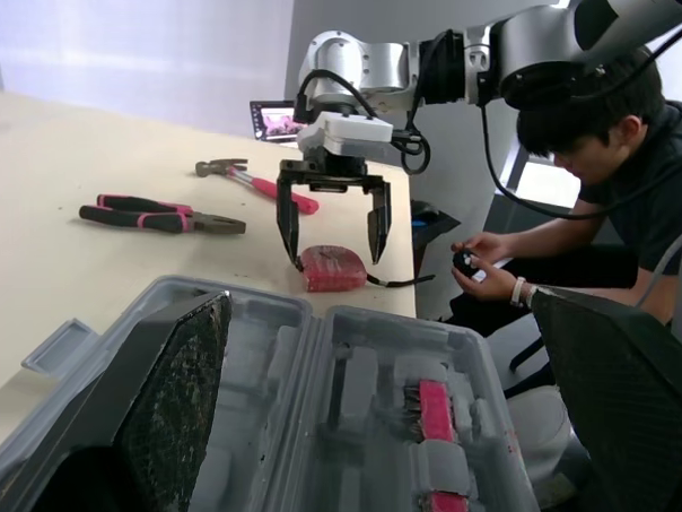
The hammer at (250, 179) further away than the point at (422, 485)? Answer yes or no. -> Yes.
Distance from camera: which is greater, the point at (264, 214) or the point at (637, 332)? -> The point at (264, 214).
Estimate, in the real 3D scene, the distance from the hammer at (250, 179) to the point at (347, 220). Give it in cm. -> 13.8 cm.
Find the difference in distance from the camera, the point at (599, 129) versus the point at (378, 350). Give it in cm. -> 48.8 cm.
Estimate the distance that separates the point at (422, 485) and the point at (261, 335). Give it in cm. -> 13.1 cm.
What's the depth to the point at (347, 220) (cm)? -> 49.6 cm.
